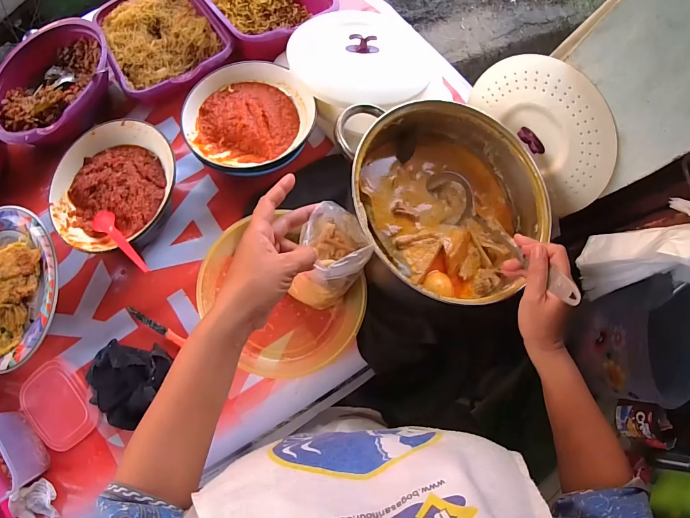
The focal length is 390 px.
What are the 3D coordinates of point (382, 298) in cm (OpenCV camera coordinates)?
(4.8, 5.0, 49.7)

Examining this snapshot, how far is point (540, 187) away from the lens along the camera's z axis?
18.03 inches

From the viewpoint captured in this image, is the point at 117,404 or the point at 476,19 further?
the point at 476,19

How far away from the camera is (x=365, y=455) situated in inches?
10.11

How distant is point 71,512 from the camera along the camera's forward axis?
1.235 ft

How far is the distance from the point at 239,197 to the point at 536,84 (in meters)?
0.443

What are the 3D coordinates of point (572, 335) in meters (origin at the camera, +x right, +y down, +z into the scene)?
(0.571, 0.178, 0.848)

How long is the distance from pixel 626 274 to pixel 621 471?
216mm

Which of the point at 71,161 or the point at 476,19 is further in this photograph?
the point at 476,19

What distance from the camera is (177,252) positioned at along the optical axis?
488mm

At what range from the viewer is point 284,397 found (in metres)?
0.476

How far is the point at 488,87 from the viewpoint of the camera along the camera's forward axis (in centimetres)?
51.2

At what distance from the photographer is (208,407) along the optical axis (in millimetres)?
294

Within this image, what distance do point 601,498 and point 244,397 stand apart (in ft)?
1.410

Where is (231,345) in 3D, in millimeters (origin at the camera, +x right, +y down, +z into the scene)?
(-92, 70, 305)

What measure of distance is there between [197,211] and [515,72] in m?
0.486

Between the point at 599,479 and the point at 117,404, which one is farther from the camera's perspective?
the point at 117,404

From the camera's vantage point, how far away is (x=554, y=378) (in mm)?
342

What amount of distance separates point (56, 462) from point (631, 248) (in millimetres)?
813

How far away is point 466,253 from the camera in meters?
0.499

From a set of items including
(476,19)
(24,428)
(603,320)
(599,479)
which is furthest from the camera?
(476,19)

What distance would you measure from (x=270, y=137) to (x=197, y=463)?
391 mm

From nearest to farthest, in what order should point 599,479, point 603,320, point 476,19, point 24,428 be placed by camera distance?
1. point 599,479
2. point 24,428
3. point 603,320
4. point 476,19
